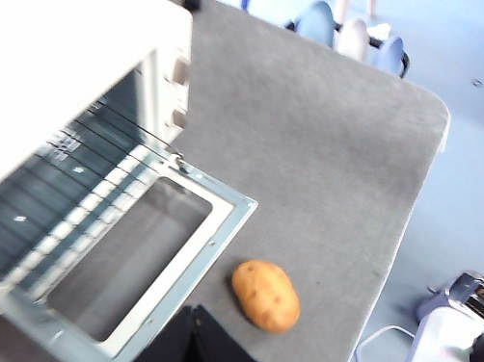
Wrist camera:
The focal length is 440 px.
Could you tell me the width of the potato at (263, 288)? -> About 0.064 m, judging by the image.
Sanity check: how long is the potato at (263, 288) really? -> It comes to about 0.090 m.
